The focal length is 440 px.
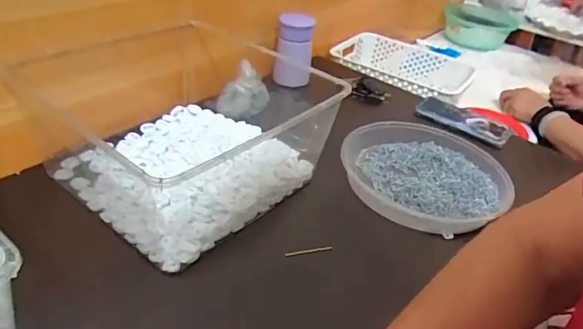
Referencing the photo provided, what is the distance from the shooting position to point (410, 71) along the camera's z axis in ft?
3.695

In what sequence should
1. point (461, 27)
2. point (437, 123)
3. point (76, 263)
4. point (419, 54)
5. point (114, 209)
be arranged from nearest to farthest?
1. point (76, 263)
2. point (114, 209)
3. point (437, 123)
4. point (419, 54)
5. point (461, 27)

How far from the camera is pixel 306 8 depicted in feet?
3.600

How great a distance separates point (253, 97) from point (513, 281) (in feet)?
1.747

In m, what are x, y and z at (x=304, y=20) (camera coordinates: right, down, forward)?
(0.024, -0.262, 0.804)

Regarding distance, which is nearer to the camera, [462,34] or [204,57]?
[204,57]

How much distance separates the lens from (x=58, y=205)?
51.5 cm

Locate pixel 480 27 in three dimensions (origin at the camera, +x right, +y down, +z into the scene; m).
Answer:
(0.619, -0.447, 1.445)

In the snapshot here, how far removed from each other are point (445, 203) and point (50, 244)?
478mm

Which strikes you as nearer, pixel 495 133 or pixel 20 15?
pixel 20 15

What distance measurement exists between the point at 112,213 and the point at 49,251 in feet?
0.243

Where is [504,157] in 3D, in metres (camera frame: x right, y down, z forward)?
(0.433, -0.015, 0.897)

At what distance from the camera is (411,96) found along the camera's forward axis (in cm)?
89.8

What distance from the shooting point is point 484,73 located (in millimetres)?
1218

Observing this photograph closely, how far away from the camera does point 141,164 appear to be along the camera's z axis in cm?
59.1

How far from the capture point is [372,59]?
116.2 centimetres

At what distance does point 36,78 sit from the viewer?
551mm

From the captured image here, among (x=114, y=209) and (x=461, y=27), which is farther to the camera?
(x=461, y=27)

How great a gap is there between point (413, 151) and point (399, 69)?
1.645 ft

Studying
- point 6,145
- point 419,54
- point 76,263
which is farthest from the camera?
point 419,54

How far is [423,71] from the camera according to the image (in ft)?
3.657

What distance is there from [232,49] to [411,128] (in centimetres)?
33.7

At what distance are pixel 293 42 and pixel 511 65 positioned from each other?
98.2cm
